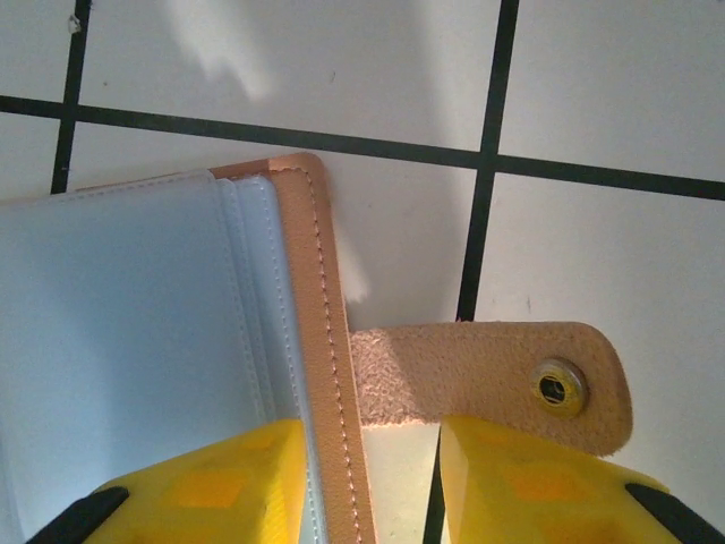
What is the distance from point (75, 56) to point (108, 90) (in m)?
0.01

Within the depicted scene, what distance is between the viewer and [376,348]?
9.9 centimetres

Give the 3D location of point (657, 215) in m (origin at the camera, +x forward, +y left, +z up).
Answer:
(0.096, -0.064, 0.013)

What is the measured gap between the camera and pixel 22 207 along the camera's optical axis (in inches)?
4.21

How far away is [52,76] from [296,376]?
93mm

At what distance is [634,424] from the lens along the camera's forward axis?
9.6cm

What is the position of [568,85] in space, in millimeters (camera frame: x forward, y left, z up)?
(98, -45, 42)

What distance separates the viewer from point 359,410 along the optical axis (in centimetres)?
9.9

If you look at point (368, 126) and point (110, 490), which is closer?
point (110, 490)

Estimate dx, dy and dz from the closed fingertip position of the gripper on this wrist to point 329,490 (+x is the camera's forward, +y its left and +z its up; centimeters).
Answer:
(0.8, 1.0, -1.4)

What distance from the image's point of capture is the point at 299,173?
0.333 feet

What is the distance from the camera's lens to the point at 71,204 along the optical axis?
10.6 cm

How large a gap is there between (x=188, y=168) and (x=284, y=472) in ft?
0.23

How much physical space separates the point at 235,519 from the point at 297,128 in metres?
0.08

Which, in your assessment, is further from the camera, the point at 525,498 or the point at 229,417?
the point at 229,417

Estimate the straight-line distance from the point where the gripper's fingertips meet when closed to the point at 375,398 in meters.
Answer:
0.01

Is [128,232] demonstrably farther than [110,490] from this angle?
Yes

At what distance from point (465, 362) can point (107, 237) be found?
0.09 m

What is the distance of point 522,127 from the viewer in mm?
98

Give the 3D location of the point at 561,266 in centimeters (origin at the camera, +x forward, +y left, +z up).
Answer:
(9.8, -4.4, 0.2)

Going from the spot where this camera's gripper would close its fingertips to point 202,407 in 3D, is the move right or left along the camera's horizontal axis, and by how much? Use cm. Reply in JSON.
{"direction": "left", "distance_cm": 3.9}

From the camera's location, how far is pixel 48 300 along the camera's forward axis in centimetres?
10.6

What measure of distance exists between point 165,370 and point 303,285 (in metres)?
0.04

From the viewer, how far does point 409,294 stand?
0.329 feet

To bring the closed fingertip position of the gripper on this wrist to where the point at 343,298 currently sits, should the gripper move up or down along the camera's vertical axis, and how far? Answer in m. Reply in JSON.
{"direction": "up", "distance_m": 0.029}
